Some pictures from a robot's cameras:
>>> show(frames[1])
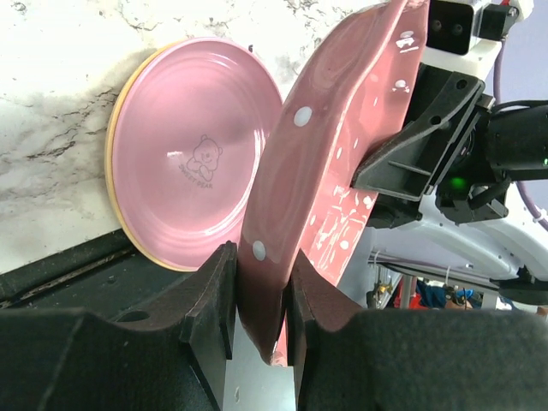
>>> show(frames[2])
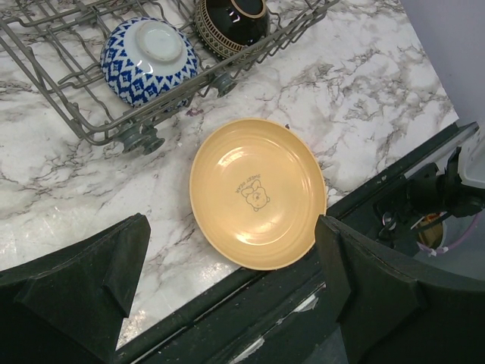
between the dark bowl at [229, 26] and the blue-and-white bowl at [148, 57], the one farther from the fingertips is the dark bowl.
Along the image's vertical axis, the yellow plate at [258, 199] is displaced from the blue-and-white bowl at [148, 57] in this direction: down.
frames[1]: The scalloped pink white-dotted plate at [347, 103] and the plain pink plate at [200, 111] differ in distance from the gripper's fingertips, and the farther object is the plain pink plate.
